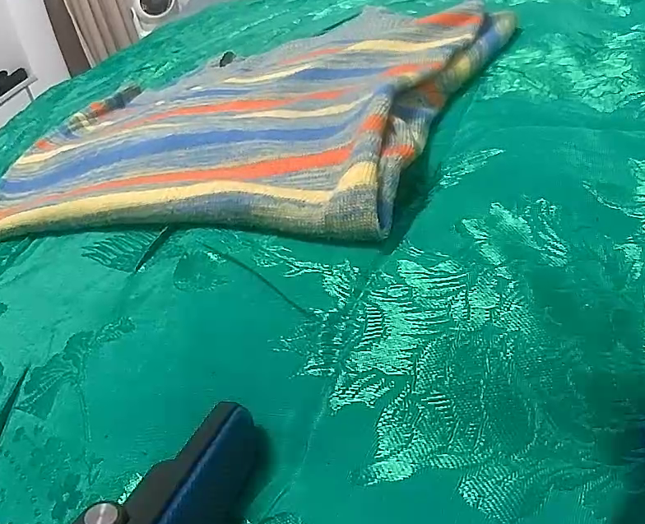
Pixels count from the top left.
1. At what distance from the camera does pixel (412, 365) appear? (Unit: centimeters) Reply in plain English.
The camera is separated from pixel (412, 365) by 11.8 centimeters.
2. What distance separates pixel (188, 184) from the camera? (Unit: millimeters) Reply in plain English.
In this image, the depth of pixel (188, 184) is roughly 213 millimeters.
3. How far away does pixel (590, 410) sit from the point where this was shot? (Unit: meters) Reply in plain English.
The z-distance from the camera to pixel (590, 410) is 0.092 meters.
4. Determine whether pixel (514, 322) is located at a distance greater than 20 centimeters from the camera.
no
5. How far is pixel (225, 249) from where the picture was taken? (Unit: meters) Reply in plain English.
From the viewpoint of this photo, pixel (225, 249) is 0.179 meters away.
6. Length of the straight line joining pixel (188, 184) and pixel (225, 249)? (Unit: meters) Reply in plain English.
The actual distance between pixel (188, 184) and pixel (225, 249) is close to 0.050 meters.
